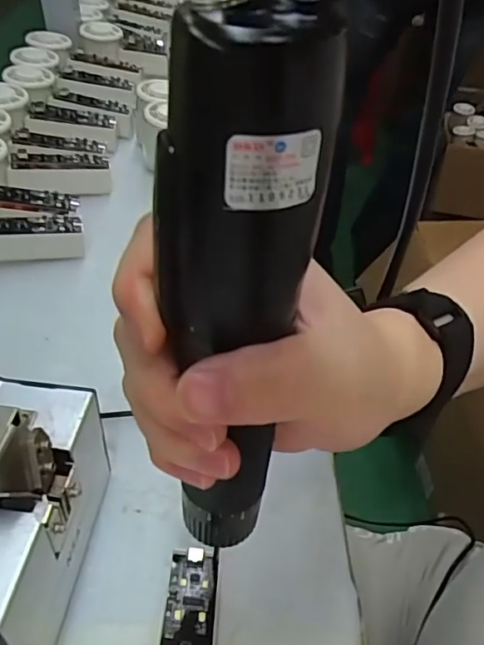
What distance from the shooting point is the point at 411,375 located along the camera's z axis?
0.743 feet

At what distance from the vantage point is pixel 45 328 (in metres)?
0.422

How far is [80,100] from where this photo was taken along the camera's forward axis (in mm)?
655

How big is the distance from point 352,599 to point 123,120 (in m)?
0.554

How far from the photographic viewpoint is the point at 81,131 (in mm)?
612

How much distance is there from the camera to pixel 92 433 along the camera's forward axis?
0.999ft

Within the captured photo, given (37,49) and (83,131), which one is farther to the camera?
(37,49)

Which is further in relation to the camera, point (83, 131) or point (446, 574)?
point (83, 131)

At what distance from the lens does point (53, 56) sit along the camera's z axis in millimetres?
700

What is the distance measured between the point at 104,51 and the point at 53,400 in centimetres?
63.5

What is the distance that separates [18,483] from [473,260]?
24.8 cm

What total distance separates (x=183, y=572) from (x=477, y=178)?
1.444 meters

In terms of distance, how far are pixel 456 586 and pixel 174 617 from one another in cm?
20.4

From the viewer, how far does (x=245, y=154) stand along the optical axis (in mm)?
115

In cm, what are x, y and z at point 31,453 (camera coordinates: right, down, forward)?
(-9.5, 5.9, 24.3)

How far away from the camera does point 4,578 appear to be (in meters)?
0.206

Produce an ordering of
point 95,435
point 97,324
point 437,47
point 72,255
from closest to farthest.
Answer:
point 437,47
point 95,435
point 97,324
point 72,255

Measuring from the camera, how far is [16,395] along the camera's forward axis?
10.90 inches

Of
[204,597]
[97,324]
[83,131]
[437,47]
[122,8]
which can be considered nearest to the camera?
[437,47]

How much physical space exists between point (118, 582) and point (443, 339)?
0.202 m

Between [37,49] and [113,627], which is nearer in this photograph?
[113,627]

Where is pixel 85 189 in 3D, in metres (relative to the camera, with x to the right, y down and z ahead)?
(-0.157, -0.132, 0.556)

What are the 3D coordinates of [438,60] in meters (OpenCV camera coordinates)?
(0.061, -0.082, 0.182)
